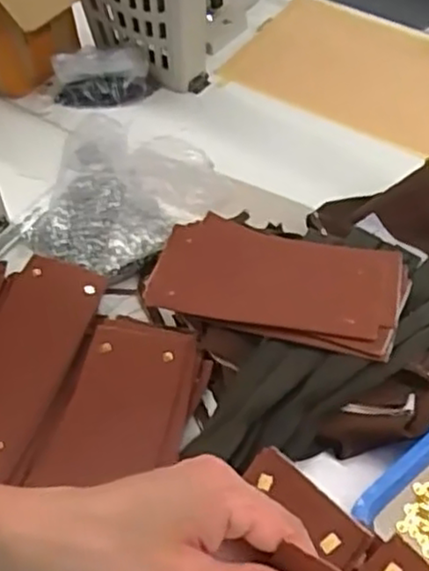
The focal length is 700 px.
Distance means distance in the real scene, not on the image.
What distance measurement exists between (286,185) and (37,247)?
0.32m

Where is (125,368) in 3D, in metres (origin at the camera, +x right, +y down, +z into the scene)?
(-0.098, 0.091, 0.782)

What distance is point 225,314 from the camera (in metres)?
0.77

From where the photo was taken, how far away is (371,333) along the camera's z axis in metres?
0.73

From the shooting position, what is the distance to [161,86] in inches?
42.38

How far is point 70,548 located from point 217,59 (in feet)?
3.07

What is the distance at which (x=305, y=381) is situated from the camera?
0.72 metres

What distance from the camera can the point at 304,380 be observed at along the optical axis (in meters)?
0.72

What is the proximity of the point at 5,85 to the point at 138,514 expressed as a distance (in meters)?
0.91

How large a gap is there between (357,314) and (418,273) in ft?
0.38

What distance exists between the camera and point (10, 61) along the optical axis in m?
1.04

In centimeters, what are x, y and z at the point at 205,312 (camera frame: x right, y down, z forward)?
(-1.0, 2.9, 77.1)

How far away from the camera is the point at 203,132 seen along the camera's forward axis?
101.7 cm

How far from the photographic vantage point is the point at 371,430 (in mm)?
704

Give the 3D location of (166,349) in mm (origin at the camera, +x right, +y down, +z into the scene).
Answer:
(-52, 69, 775)

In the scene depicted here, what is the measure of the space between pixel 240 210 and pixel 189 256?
0.10m

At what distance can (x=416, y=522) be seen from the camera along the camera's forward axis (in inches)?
26.42
